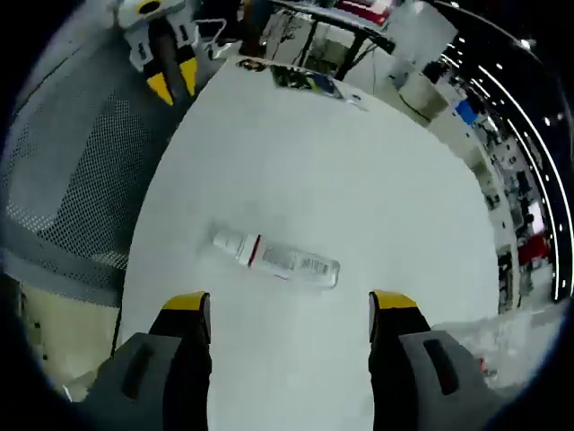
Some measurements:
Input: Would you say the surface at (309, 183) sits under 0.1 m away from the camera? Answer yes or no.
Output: no
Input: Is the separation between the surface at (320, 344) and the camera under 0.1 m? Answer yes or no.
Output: no
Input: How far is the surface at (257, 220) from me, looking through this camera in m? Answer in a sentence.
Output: Measured from the camera, the surface at (257, 220) is 0.198 m away.
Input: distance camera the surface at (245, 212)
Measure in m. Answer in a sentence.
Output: The camera's distance to the surface at (245, 212) comes out to 0.197 m.
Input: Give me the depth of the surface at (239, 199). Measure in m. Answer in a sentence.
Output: The camera's distance to the surface at (239, 199) comes out to 0.201 m.
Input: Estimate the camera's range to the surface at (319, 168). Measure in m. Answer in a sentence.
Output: The z-distance from the camera to the surface at (319, 168) is 0.252 m.
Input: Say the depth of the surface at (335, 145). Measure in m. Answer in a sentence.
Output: The distance from the camera to the surface at (335, 145) is 0.284 m.
